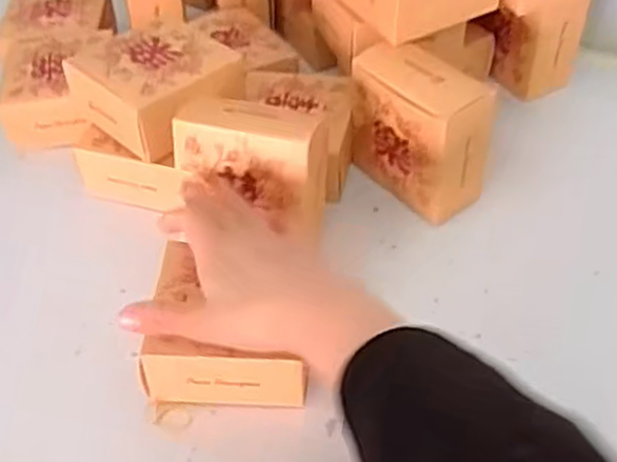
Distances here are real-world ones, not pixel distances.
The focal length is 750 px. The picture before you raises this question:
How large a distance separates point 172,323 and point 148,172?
0.199 m

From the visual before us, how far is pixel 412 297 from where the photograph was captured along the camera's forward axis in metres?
0.545

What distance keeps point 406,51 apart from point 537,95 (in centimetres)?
18.9

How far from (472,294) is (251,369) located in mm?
177

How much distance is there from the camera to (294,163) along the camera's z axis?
50.9 centimetres

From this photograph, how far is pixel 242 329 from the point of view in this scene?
418 millimetres

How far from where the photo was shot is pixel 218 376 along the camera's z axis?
46.3 cm

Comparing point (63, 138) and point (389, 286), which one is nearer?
point (389, 286)

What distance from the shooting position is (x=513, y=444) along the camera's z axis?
10.61 inches

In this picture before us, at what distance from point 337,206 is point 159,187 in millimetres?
144

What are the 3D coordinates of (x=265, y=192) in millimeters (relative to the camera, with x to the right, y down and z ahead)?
(-30, -26, 526)

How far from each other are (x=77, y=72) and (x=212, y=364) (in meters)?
0.265

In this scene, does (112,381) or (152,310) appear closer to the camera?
(152,310)

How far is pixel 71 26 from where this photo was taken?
745mm

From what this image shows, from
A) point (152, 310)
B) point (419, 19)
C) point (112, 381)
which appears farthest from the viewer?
point (419, 19)

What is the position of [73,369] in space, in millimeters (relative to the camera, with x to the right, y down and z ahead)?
(-164, 97, 510)

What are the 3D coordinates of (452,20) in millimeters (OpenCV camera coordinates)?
(115, -168, 627)

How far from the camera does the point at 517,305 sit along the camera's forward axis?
531mm

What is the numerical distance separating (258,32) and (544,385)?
0.418 meters

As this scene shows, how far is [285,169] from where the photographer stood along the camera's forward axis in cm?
51.1

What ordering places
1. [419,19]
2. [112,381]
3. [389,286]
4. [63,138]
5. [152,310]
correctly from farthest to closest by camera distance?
1. [63,138]
2. [419,19]
3. [389,286]
4. [112,381]
5. [152,310]

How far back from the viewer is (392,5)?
0.571 meters

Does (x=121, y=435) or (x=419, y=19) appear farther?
(x=419, y=19)
